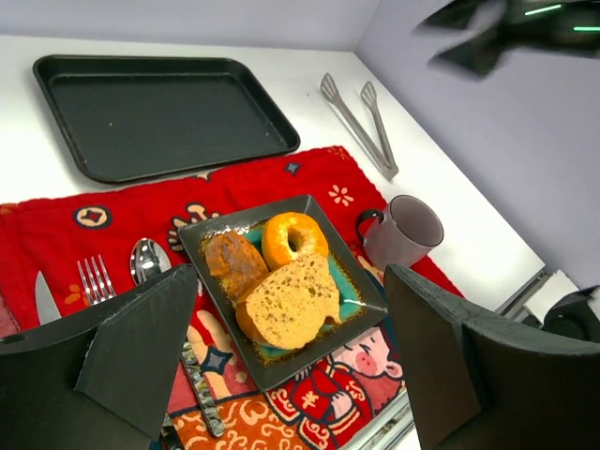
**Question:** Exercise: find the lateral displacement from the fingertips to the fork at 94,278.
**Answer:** It comes to 0.202 m to the left.

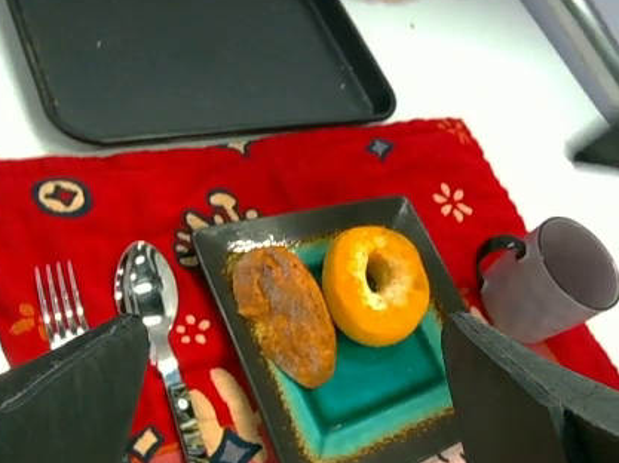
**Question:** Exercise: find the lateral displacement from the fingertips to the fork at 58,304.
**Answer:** It comes to 0.152 m to the left.

